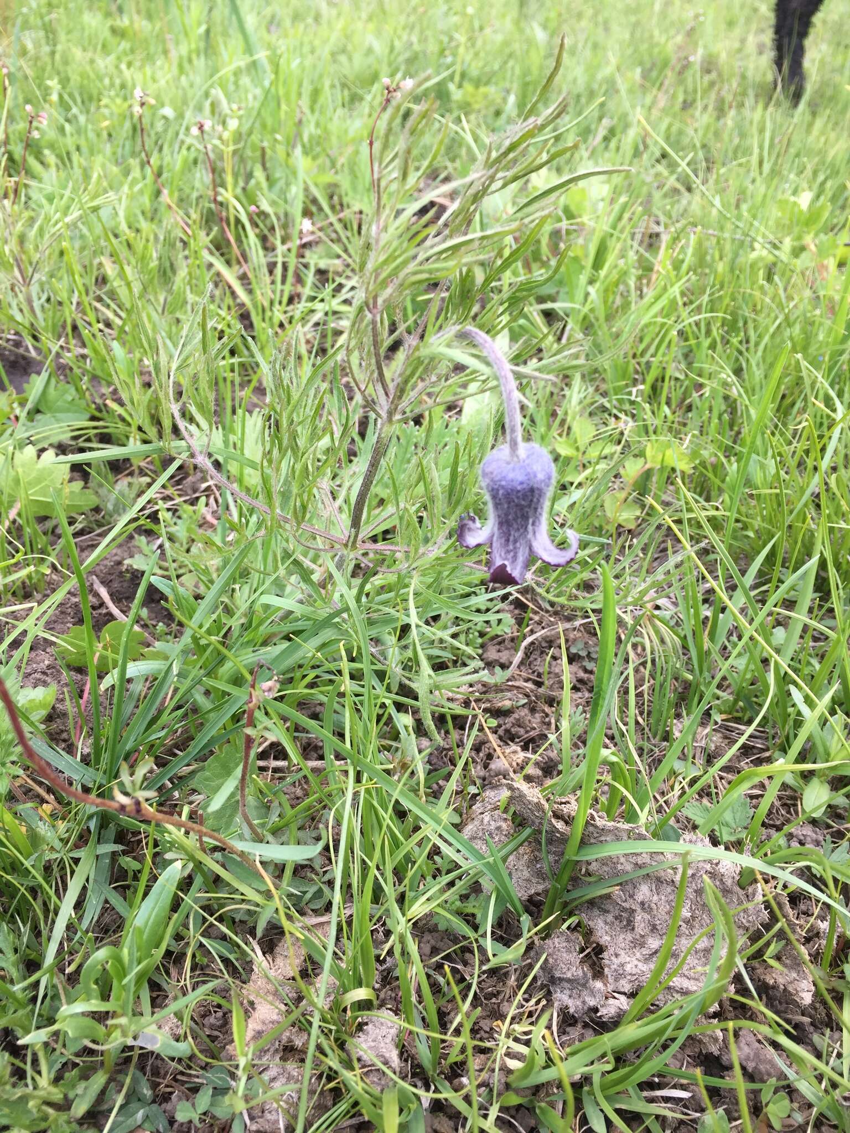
Q: need width of the purple bell-shaped flower
Measure in m. Leave out the unit.
A: 0.025
Q: I'd like the distance from the camera to the purple bell-shaped flower. Measure in m. Leave out the unit.
A: 0.299
